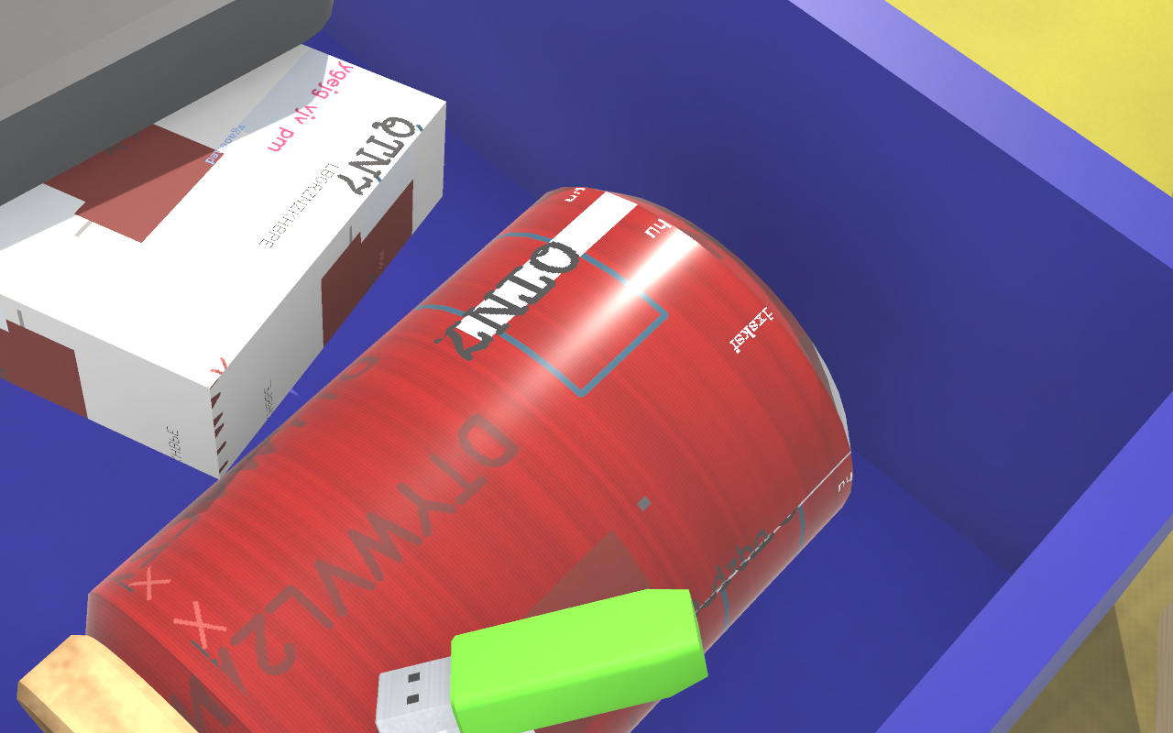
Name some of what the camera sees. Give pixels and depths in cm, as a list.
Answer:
- plug (551, 668): 25.7 cm

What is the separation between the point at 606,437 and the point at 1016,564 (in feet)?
0.380

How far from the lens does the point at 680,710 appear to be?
35.4cm

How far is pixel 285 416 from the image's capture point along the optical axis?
15.10 inches

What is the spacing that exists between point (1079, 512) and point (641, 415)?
0.077 meters

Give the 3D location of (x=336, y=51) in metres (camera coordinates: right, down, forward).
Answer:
(-0.061, -0.076, 0.431)

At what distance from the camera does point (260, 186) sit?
316 mm

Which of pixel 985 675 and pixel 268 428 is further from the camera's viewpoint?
pixel 268 428

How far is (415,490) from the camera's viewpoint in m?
0.284

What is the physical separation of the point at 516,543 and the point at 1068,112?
0.216 m

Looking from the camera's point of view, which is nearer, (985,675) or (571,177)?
(985,675)

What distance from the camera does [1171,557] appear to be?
0.375 m

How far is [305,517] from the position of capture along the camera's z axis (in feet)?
0.931

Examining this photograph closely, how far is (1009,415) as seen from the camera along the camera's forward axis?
1.077ft

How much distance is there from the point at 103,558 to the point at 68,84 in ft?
0.366

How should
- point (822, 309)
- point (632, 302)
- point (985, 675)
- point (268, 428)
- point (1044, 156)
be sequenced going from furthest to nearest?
1. point (268, 428)
2. point (822, 309)
3. point (632, 302)
4. point (1044, 156)
5. point (985, 675)

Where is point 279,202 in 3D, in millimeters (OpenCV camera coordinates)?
(-54, -29, 314)

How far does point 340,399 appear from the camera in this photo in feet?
0.997
